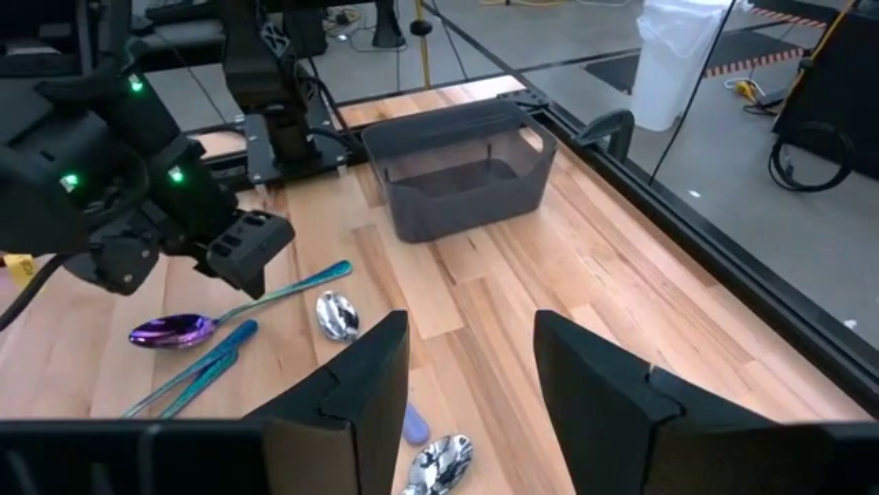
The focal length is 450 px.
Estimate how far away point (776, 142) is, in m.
2.002
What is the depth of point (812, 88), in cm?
188.2
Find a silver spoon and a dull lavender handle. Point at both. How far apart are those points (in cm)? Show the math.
Silver spoon: at (444, 459), depth ≈ 30.6 cm
Dull lavender handle: at (416, 432), depth ≈ 33.4 cm
Offset in the image plane ≈ 2.1 cm
Depth offset = 33.4 - 30.6 = 2.8 cm
Straight-line distance = sqrt(offset in the image plane^2 + depth offset^2) = sqrt(2.1^2 + 2.8^2) = 3.5 cm
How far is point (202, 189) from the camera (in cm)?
32.4
